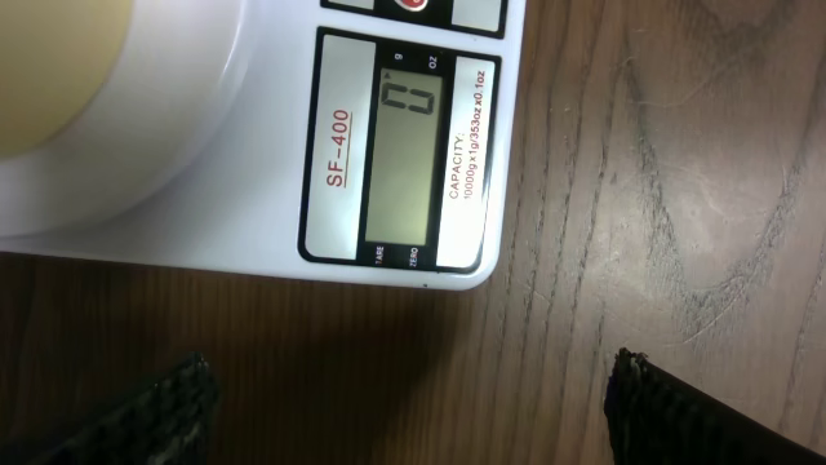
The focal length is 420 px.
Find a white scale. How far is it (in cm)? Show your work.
Pixel: (340, 187)
Endpoints: (78, 119), (509, 146)
Span in pixels = √((509 − 78)² + (146 − 119)²) = 432 px
Real span ≈ 11.7 cm
Distance = focal length × real span / span in pixels = 420 × 11.7 / 432 = 11.4 cm
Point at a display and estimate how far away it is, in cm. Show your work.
Pixel: (408, 114)
Endpoints: (395, 242), (412, 73)
Span in pixels = √((412 − 395)² + (242 − 73)²) = 170 px
Real span ≈ 5.2 cm
Distance = focal length × real span / span in pixels = 420 × 5.2 / 170 = 12.8 cm
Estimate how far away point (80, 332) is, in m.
0.144
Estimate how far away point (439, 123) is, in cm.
12.9
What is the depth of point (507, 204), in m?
0.149
